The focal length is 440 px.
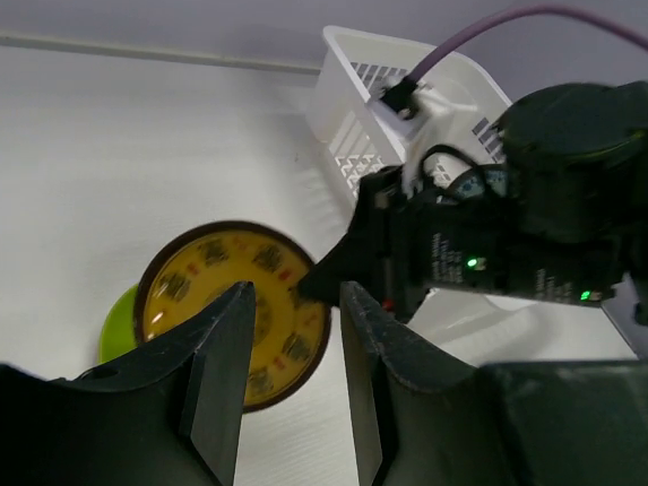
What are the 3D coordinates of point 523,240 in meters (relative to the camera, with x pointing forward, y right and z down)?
(0.246, 0.110, -0.002)

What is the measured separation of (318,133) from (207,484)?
0.64 meters

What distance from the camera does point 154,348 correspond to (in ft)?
0.29

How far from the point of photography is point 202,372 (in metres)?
0.08

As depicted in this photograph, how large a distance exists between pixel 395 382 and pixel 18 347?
1.308 ft

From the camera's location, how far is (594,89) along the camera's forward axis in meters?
0.21

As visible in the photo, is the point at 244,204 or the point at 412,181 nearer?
the point at 412,181

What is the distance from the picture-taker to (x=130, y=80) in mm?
597

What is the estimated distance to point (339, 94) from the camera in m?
0.60

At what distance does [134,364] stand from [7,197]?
45.4 centimetres

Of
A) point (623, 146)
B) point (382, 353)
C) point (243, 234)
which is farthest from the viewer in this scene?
point (243, 234)

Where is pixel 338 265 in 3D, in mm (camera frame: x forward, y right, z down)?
(318, 10, 16)

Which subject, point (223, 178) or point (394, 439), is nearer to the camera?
point (394, 439)

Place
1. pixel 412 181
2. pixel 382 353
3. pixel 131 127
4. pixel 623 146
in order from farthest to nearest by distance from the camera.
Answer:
pixel 131 127 → pixel 412 181 → pixel 623 146 → pixel 382 353

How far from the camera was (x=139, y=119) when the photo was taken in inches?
22.14

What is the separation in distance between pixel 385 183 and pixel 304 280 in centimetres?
11.0

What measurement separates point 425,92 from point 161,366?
0.23m

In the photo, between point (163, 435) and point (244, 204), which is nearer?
point (163, 435)

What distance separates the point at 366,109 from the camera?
0.55 meters

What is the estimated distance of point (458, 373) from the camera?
0.07m

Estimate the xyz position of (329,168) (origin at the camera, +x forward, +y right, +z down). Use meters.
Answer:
(0.665, 0.008, -0.111)

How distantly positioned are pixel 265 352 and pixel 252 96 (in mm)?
467

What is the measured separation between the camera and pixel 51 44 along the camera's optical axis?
0.59 meters
